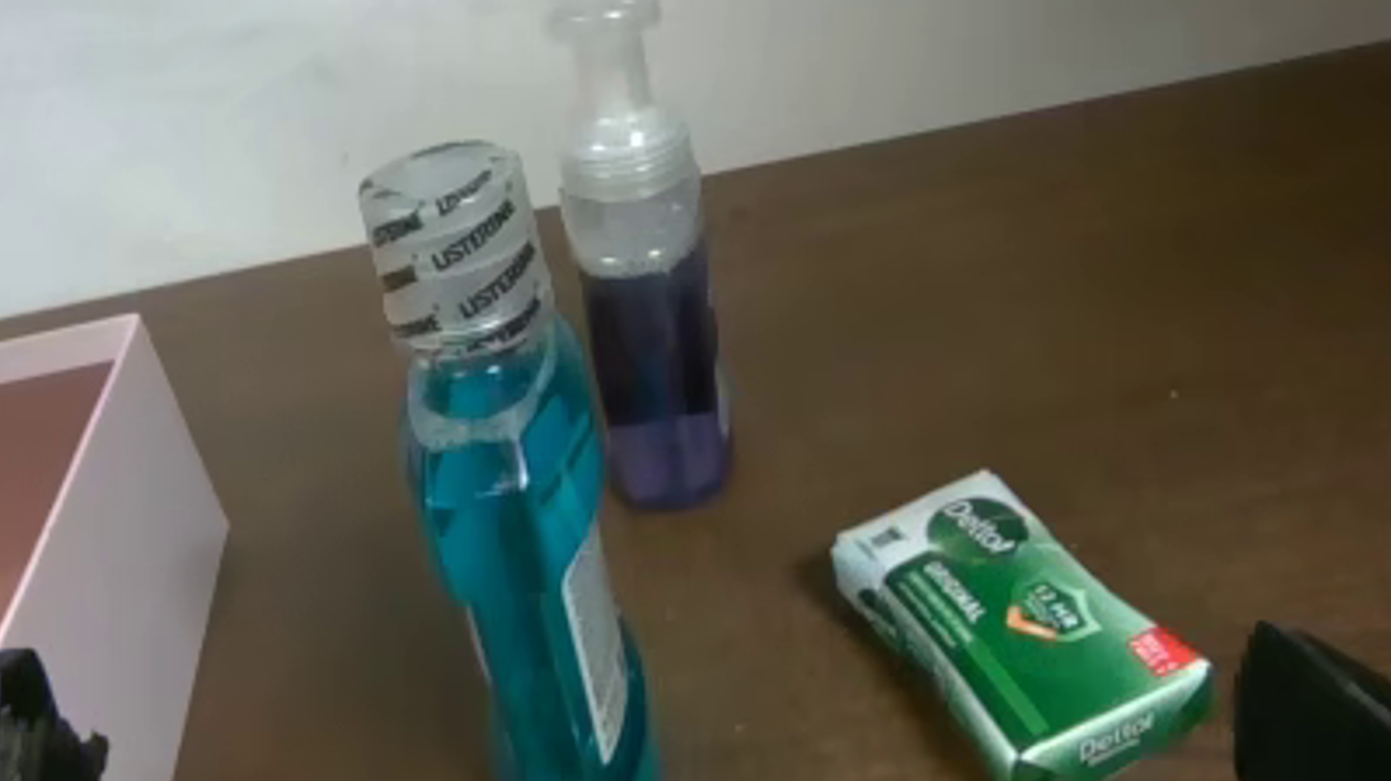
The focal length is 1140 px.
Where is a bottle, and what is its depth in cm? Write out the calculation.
Position in the image: (496, 427)
Edges: (431, 536), (599, 505)
Size in pixels = √((599 − 431)² + (536 − 505)²) = 171 px
Physical size ≈ 3.4 cm
Distance = focal length × physical size / size in pixels = 1140 × 3.4 / 171 = 22.7 cm
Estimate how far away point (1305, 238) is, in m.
0.473
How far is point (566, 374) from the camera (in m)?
0.226
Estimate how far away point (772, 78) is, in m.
0.605
